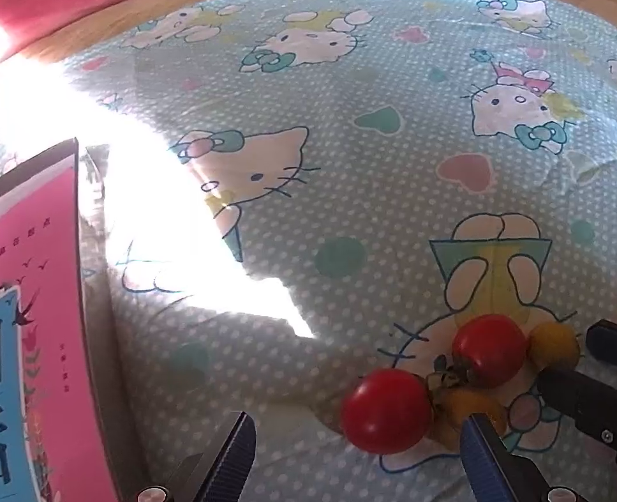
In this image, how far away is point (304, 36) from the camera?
30.6 centimetres

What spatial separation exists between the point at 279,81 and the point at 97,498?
0.269 m

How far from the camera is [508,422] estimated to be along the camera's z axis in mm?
132

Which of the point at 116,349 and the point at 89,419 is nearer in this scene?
the point at 89,419

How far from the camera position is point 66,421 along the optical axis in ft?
0.445

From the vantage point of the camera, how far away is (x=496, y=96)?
0.246 metres

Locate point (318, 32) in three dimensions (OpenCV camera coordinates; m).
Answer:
(0.003, -0.194, 0.310)

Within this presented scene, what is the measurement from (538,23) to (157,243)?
0.446m

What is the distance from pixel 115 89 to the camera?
0.291 metres

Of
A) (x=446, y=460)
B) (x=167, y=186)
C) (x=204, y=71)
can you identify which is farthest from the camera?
(x=204, y=71)

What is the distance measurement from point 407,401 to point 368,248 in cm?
7.9

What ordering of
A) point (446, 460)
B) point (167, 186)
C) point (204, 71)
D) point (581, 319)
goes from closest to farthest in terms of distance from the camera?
point (446, 460) → point (581, 319) → point (167, 186) → point (204, 71)

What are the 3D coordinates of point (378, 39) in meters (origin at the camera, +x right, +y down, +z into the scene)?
(0.052, -0.182, 0.297)

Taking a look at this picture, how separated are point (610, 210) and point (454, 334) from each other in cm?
13.5

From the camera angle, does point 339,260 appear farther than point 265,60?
No

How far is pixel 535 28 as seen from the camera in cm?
33.1

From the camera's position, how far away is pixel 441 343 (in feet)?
0.501

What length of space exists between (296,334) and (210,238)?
0.218ft

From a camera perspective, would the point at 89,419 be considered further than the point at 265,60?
No

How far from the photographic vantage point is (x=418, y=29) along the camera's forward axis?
0.308m

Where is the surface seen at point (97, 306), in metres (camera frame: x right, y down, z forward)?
(-0.092, 0.020, 0.153)

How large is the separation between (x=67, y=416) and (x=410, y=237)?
17.7cm

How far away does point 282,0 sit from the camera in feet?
1.182
